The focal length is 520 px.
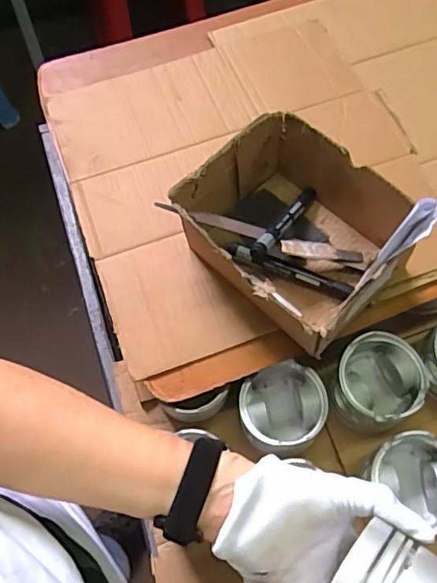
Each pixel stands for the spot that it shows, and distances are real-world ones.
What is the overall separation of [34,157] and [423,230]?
146.3 centimetres

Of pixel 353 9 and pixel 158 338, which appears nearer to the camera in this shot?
pixel 158 338

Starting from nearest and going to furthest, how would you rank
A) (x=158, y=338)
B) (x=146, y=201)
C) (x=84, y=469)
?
(x=84, y=469) < (x=158, y=338) < (x=146, y=201)

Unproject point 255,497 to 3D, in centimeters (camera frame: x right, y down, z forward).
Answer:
(2.5, 13.9, 35.0)

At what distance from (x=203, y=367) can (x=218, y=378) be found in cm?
1.9

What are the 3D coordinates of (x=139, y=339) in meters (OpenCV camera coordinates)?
(-0.082, 0.051, 0.550)

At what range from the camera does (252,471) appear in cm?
35.8

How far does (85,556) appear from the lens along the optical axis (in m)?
0.373

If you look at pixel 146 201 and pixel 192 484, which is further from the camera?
pixel 146 201

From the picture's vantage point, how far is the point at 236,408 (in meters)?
0.556

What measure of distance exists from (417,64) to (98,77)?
1.468 ft

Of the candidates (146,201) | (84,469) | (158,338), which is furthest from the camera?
(146,201)

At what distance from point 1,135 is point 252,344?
1.418m

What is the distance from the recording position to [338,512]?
1.181 ft

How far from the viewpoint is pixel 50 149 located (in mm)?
838

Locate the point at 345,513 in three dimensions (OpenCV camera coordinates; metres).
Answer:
(0.089, 0.156, 0.363)

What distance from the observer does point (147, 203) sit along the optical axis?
64.1cm

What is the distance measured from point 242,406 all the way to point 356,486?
0.203 m

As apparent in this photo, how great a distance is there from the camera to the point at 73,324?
1.398 m

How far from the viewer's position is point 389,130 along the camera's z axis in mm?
665

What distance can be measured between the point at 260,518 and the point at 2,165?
1571mm

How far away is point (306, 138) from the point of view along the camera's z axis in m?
0.570

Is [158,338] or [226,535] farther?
[158,338]
